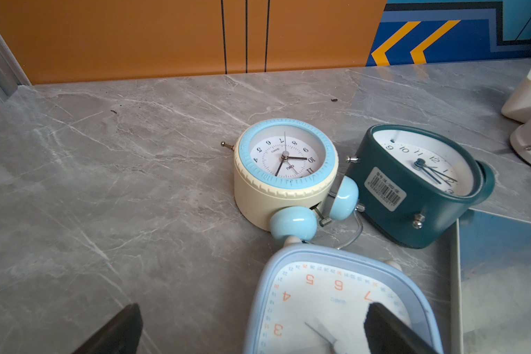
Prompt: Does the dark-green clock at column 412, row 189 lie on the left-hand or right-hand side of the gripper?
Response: right

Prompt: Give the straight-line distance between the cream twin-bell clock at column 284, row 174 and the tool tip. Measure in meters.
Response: 0.102 meters

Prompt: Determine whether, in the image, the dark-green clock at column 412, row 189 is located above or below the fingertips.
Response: above

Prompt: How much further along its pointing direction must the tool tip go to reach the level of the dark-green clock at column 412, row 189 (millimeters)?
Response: 80 millimeters

